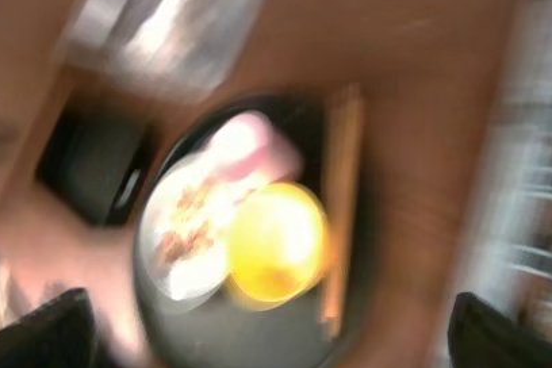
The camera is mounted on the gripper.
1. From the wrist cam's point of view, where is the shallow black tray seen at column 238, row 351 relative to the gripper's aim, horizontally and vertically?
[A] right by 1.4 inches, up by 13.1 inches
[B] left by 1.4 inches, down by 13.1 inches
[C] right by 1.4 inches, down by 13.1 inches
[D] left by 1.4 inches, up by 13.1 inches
[B] left by 1.4 inches, down by 13.1 inches
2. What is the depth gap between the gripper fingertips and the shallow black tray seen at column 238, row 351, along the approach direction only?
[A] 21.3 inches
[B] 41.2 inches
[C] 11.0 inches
[C] 11.0 inches
